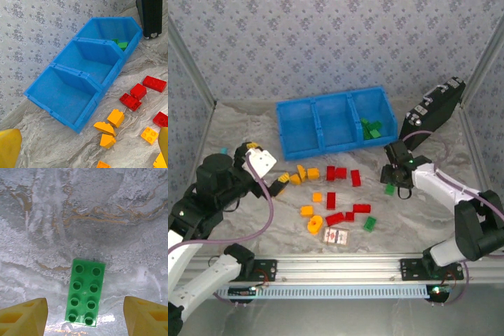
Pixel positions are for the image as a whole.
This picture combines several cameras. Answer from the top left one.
Could you estimate how far the spot at pixel <154, 133> is from the camera in m?
0.341 m

Is the distance from the camera to the spot at pixel <56, 47> smaller than the distance from the camera to the blue tray located at <78, 72>? Yes or no?
No

Am I right that the spot at pixel <30, 39> is closer to the camera than the spot at pixel <114, 72>, or not? Yes or no?
No

distance camera the black case located at <150, 18>
Report lengths in m.
0.485 m

i need the depth for the spot at pixel <41, 156>
Report lengths in m.
0.451 m

